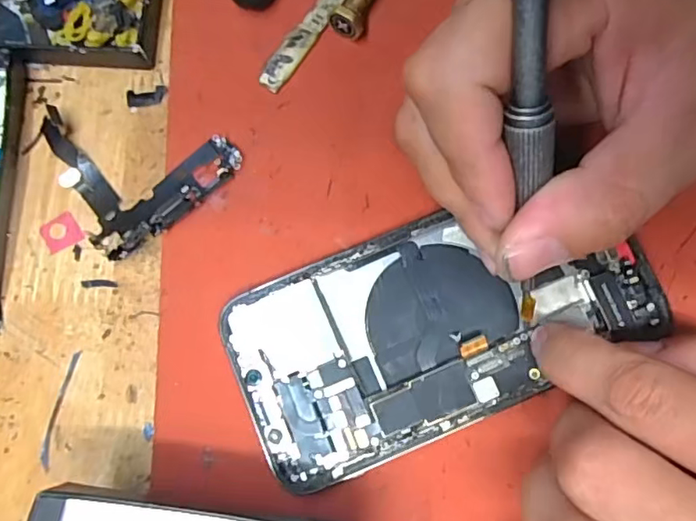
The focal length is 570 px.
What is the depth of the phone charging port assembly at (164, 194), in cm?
21.8
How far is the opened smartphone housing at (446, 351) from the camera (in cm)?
20.0
